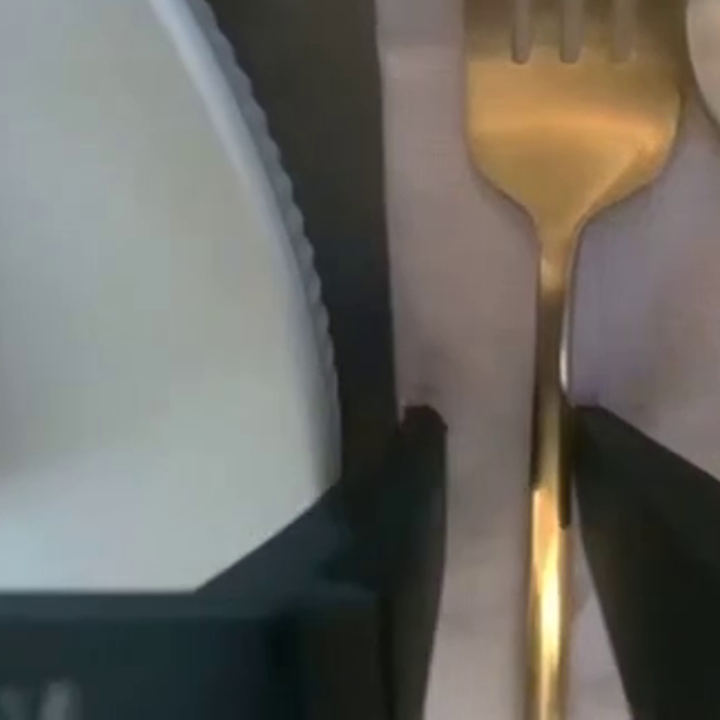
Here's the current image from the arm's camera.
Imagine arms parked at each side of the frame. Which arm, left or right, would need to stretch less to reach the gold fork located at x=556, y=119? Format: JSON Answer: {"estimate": "right"}
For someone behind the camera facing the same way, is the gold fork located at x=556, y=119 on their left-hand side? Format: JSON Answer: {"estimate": "no"}
